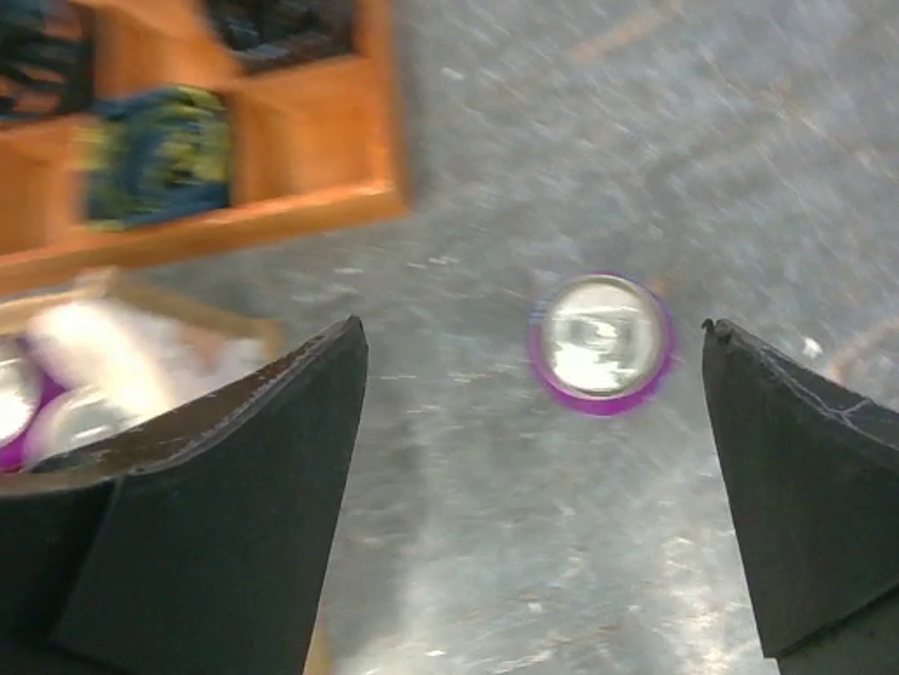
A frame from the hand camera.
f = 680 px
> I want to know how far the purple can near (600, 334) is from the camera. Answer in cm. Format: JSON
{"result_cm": 29.0}
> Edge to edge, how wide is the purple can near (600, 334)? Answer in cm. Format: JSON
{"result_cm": 6.0}
